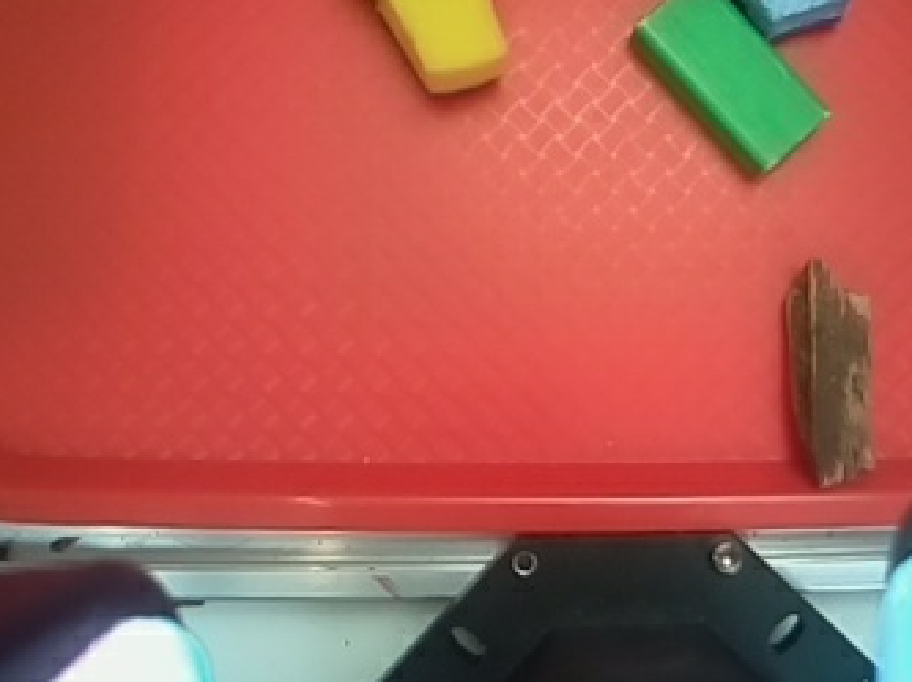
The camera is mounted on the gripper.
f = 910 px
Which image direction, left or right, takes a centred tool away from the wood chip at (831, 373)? Left
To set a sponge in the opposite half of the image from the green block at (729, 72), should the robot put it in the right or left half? Left
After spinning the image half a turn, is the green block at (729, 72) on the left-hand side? Yes
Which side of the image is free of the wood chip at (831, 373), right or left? Left
